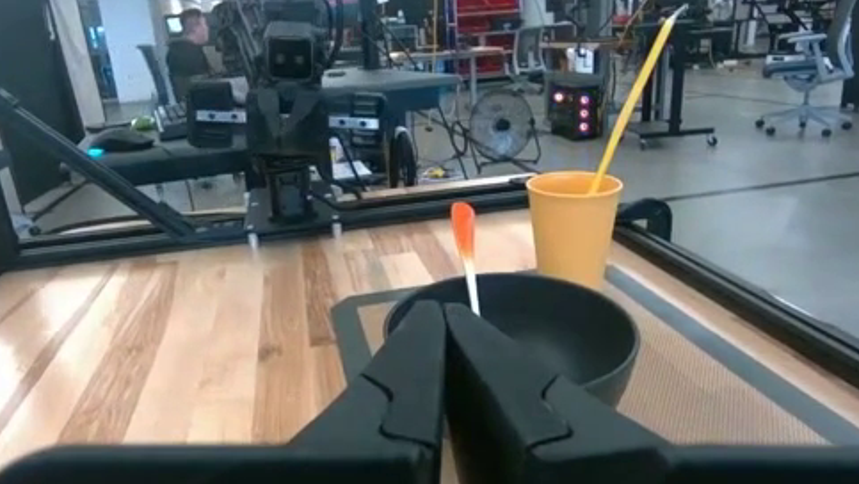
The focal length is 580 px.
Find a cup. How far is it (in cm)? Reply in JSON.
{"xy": [573, 216], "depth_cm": 48.6}
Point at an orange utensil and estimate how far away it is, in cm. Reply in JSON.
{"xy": [463, 216], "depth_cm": 44.3}
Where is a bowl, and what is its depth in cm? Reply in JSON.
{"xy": [557, 315], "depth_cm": 38.4}
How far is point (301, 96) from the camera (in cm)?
53.6
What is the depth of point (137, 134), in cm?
110.1
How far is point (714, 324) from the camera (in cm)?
46.7
